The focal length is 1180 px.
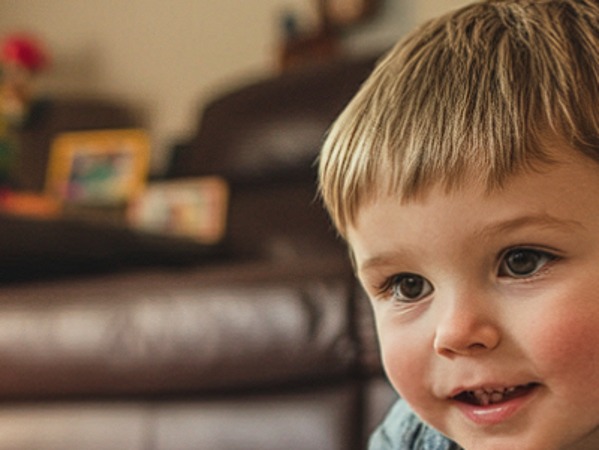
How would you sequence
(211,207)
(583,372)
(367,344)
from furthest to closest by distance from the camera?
(211,207) → (367,344) → (583,372)

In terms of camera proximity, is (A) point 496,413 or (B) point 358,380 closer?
(A) point 496,413

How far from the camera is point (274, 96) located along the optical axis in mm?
2738

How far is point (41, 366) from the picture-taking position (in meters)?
1.81

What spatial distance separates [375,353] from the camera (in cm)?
163

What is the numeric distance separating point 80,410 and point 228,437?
0.27 m

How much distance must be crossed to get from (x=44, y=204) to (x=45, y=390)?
156cm

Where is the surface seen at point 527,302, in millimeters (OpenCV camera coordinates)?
(123, 42, 651)

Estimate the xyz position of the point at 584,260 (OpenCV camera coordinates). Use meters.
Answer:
(0.15, 0.02, 0.66)

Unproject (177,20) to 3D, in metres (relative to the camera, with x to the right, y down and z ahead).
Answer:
(-0.38, -0.64, 3.68)

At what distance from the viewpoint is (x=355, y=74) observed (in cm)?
261

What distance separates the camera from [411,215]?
0.67m

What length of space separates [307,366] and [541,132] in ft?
3.38

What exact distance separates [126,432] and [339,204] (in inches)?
45.6

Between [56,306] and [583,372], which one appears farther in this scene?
[56,306]

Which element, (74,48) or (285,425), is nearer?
(285,425)

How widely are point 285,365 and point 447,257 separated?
40.6 inches

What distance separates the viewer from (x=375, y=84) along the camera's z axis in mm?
743

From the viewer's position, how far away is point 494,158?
2.16ft

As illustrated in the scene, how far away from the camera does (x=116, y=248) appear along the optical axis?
87.3 inches

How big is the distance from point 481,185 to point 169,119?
10.1ft

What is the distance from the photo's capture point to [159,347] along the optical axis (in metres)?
1.75

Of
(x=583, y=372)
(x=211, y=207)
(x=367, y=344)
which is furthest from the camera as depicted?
(x=211, y=207)
